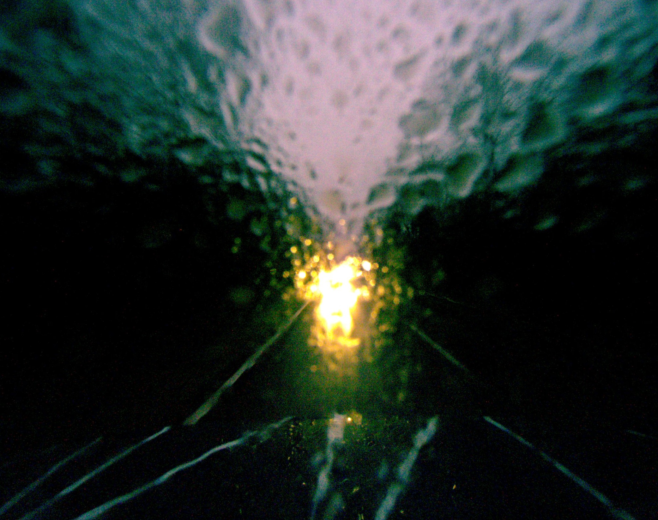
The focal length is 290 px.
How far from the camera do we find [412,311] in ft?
34.4

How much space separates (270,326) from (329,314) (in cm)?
233

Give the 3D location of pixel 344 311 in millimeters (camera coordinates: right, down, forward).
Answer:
(587, 1956, 10950)

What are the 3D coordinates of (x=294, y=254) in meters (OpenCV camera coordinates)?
(-6.47, -1.02, 54.41)

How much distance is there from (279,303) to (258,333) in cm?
674

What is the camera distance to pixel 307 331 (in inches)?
301

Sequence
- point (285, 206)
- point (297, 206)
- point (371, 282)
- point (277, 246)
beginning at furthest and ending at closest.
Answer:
point (297, 206) → point (285, 206) → point (277, 246) → point (371, 282)

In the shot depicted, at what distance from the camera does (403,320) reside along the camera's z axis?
28.5 ft

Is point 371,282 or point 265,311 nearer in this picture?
point 265,311

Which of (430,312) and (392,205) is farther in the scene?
(392,205)

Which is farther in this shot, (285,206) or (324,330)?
(285,206)

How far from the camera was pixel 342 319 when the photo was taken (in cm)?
924

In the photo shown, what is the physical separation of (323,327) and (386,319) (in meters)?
2.12

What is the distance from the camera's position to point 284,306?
14.0 metres

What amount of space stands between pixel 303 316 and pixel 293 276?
40.8 meters

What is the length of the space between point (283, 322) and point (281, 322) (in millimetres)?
80

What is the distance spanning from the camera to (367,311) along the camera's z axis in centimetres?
1068

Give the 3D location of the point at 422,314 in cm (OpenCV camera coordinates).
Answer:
(326, 190, 988)

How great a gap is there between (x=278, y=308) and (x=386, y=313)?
544 centimetres

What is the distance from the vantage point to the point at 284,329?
8040 millimetres

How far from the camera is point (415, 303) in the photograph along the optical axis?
12.9 m

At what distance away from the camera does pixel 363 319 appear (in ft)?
29.8

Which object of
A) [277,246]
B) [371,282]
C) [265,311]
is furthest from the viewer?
[277,246]
